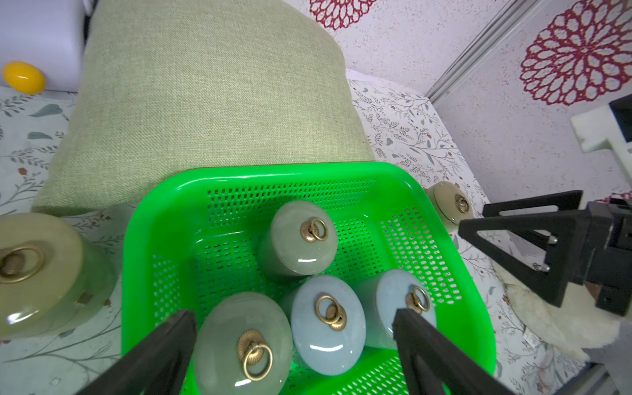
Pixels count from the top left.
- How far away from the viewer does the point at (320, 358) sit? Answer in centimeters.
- Roughly 18.8 cm.
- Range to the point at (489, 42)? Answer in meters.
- Approximately 0.620 m.
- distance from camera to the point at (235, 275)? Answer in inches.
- I'd say 10.9 in.
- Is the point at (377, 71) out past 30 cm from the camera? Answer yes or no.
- Yes.
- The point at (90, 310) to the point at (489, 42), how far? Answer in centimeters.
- Close to 97.6 cm.
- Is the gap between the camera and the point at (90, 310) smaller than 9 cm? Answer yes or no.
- No.
